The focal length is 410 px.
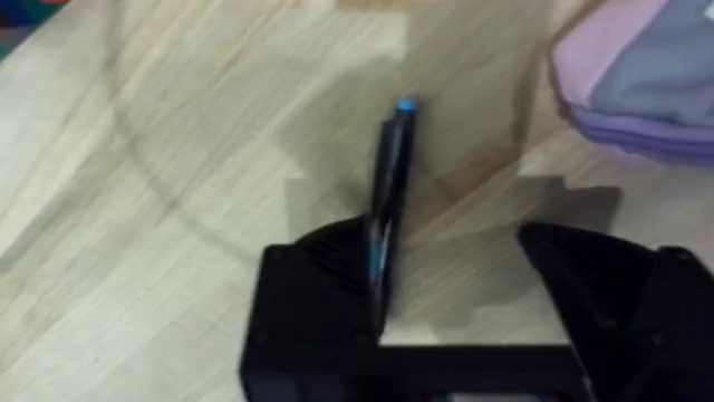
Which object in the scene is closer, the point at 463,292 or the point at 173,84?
the point at 173,84

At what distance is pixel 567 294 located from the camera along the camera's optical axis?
16.5 cm

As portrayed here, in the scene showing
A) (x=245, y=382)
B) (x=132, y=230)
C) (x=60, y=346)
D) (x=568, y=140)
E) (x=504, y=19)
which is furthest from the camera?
(x=60, y=346)

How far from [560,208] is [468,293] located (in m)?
0.07

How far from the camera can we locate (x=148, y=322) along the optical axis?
242 millimetres

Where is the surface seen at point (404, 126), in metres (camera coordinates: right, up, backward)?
(0.022, 0.034, -0.178)

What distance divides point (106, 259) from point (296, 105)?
0.459ft

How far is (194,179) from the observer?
20.3 centimetres

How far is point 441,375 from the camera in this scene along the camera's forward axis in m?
0.10

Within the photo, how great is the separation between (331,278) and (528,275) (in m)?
0.13

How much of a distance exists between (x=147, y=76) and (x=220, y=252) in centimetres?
9.4

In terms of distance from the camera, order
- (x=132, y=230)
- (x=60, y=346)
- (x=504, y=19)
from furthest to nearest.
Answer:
(x=60, y=346) > (x=132, y=230) > (x=504, y=19)

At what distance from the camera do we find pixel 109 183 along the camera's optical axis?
0.21 m

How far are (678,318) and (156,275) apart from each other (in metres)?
0.24

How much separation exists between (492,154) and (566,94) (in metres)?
0.04

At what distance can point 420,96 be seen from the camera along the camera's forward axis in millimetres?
182

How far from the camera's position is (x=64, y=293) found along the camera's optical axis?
23.6cm

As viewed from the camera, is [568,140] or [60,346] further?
[60,346]

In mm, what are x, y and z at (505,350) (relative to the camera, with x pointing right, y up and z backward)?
(41, -39, -110)

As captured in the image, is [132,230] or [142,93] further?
[132,230]

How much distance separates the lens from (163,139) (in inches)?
7.66

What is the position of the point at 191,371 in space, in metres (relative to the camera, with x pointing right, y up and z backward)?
(-0.103, -0.105, -0.258)

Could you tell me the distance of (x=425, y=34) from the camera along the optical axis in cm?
17.1
